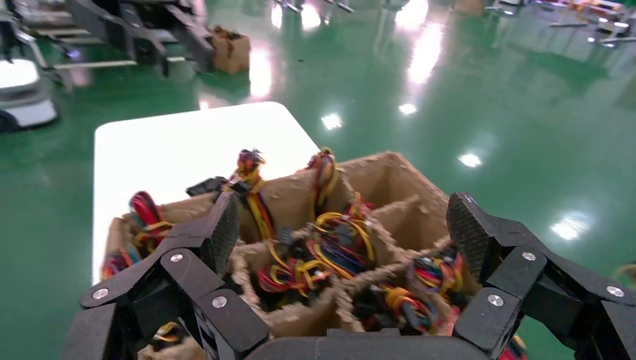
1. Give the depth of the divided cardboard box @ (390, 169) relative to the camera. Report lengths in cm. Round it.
Estimated at 52 centimeters.
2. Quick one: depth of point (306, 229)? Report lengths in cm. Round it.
40 centimeters, roughly.
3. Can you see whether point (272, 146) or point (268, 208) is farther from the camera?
Point (272, 146).
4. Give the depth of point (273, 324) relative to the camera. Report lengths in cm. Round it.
Around 31 centimeters.
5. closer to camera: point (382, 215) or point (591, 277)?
Point (591, 277), by the look of it.
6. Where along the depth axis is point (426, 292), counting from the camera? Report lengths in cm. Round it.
Somewhere near 35 centimeters.
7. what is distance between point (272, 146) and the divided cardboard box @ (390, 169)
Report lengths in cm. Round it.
That's roughly 52 centimeters.
